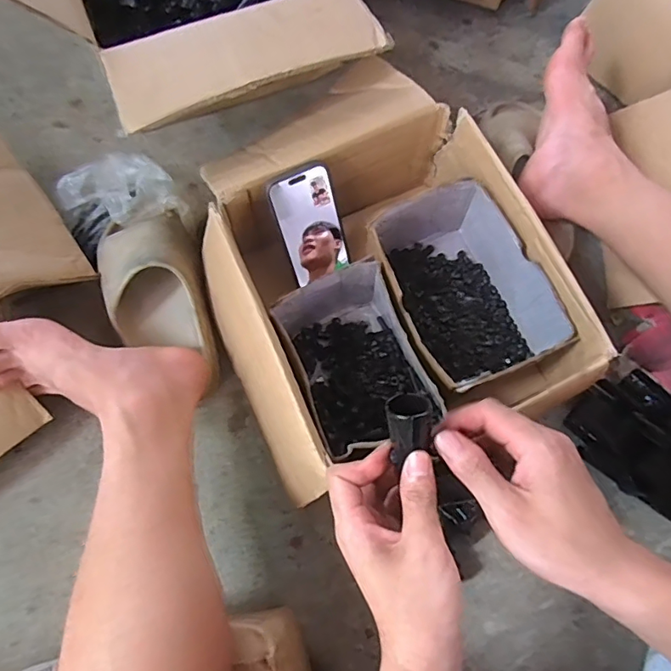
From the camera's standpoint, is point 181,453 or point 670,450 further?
point 670,450

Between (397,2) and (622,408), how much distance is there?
673mm

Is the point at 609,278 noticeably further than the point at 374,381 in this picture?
Yes

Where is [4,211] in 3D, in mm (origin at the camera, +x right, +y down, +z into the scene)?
(-363, -137, 561)

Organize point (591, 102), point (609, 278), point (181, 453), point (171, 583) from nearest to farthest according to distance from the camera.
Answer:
point (171, 583) < point (181, 453) < point (591, 102) < point (609, 278)

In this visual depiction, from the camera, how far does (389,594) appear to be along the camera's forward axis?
303 mm

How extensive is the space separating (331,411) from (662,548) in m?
0.384

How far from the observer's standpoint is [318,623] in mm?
535

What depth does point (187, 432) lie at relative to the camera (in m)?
0.488

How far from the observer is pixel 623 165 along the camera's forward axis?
554 millimetres

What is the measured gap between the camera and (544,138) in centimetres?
61.3

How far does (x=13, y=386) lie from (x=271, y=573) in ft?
1.064

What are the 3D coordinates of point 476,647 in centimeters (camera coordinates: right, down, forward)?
(14.5, 32.0, 52.4)

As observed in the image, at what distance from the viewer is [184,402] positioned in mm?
501

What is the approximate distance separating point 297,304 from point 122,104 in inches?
10.94

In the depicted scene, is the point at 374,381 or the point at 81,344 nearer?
the point at 81,344

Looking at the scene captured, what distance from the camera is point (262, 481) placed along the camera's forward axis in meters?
0.575

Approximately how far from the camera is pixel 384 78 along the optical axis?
604 millimetres

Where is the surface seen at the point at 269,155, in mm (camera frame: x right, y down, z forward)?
(-71, -196, 555)

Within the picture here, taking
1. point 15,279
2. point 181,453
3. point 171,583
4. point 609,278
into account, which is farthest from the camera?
point 609,278

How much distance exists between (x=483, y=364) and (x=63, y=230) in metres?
0.505

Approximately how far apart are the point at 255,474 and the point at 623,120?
632 millimetres

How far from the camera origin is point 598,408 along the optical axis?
0.572m
